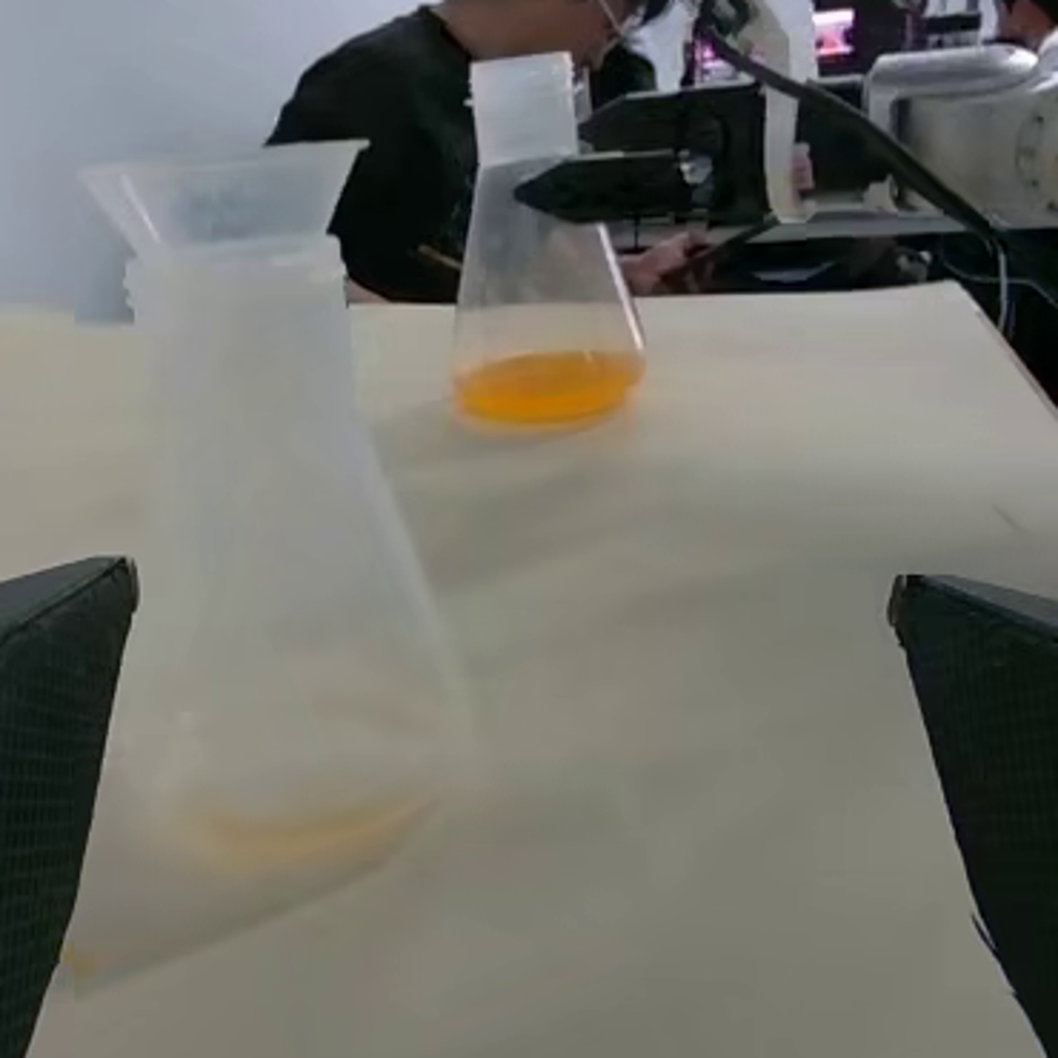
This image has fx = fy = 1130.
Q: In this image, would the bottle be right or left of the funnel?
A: right
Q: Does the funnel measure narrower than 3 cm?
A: yes
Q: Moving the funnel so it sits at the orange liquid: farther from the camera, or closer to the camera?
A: farther
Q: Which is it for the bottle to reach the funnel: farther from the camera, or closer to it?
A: closer
